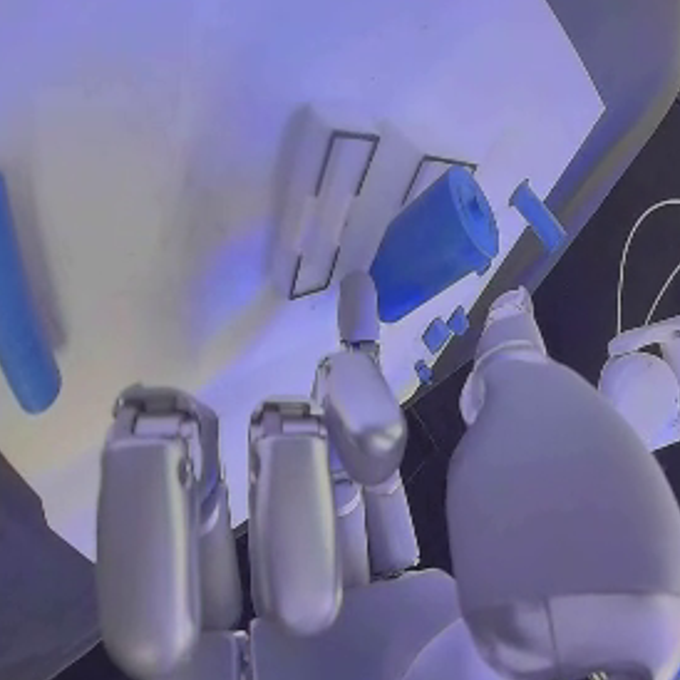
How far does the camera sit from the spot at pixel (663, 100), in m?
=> 0.303 m.
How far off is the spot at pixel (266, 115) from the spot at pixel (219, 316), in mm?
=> 63 mm.
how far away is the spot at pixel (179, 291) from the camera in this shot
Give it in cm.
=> 10.7 cm.
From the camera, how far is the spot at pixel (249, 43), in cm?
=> 7.1 cm.
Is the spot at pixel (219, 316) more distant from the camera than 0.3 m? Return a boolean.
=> False
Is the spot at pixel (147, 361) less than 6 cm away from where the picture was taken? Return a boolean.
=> False
